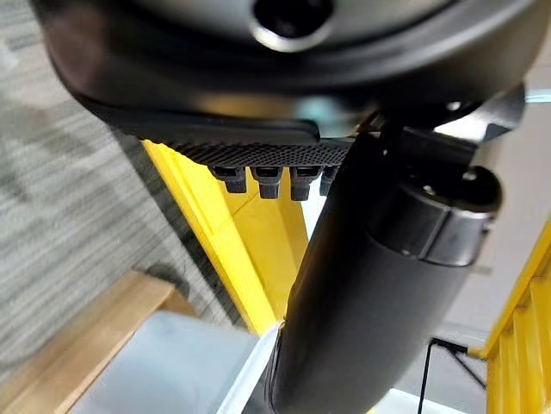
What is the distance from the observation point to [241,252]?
0.799 m

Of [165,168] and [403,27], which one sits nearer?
[403,27]

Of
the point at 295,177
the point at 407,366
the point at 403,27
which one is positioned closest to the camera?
the point at 403,27

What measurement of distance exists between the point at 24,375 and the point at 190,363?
364 mm

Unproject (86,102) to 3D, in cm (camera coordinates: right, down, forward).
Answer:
(-4.3, -2.5, 5.6)

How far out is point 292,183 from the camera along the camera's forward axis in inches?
6.48

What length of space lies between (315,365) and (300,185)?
0.116 metres

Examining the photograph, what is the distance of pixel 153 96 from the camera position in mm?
52

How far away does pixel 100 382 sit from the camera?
1.510 ft

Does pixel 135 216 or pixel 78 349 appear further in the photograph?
pixel 135 216

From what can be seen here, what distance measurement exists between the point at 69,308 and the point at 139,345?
0.806 feet

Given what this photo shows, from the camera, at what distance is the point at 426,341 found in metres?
0.062

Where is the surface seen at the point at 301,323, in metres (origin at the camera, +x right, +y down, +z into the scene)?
(0.004, 0.027, 0.066)

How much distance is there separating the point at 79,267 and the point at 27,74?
404 millimetres

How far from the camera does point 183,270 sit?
86.2 cm

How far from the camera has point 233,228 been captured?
742 millimetres

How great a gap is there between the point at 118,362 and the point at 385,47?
0.625 metres

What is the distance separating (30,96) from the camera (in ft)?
1.550

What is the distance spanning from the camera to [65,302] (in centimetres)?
58.9

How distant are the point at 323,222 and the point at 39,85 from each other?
0.682 metres

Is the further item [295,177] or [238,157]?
[295,177]

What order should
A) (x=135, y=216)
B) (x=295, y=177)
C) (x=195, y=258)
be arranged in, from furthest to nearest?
(x=195, y=258) → (x=135, y=216) → (x=295, y=177)

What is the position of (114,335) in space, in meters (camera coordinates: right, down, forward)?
(-0.353, 0.241, 0.529)
